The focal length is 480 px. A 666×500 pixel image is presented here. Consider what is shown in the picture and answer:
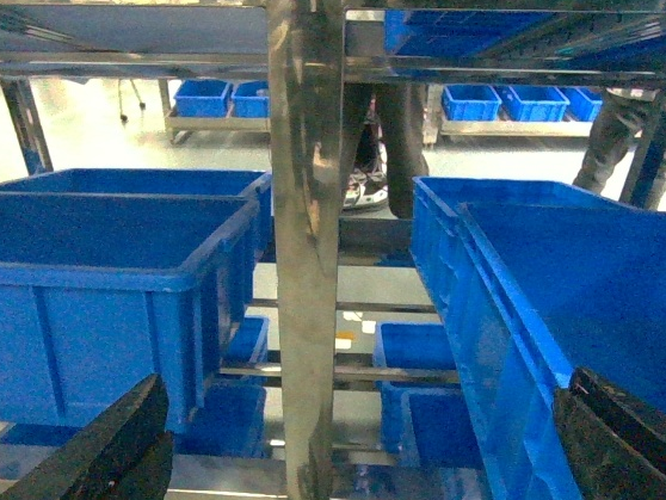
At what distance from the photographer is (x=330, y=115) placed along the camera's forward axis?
0.252 m

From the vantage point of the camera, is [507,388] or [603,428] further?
[507,388]

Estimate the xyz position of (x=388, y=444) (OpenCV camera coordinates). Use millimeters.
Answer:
(118, 415, 1011)

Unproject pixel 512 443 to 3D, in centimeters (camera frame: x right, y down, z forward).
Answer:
(13.4, 14.5, 35.5)

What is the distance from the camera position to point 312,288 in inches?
11.70

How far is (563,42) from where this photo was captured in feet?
1.387

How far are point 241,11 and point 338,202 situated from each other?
0.109m

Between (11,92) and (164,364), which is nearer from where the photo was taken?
(164,364)

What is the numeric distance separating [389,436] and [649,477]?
98.9 cm

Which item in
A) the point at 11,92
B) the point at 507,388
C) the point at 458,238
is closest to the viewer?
the point at 507,388

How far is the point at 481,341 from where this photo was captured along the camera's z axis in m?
0.467

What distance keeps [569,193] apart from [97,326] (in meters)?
0.919

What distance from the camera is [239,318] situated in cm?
66.8

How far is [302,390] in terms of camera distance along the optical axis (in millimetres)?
341

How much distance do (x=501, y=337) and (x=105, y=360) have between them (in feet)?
1.156

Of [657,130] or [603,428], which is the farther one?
[657,130]

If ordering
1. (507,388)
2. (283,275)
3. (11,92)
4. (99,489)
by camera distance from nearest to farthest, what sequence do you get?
(99,489), (283,275), (507,388), (11,92)

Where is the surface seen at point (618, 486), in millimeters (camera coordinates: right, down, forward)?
(50, 42, 83)

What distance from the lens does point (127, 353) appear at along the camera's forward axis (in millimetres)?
431

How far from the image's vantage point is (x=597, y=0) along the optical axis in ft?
0.756

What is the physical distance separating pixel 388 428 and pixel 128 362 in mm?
693

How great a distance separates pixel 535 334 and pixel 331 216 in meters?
0.174

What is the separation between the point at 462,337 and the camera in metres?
0.546
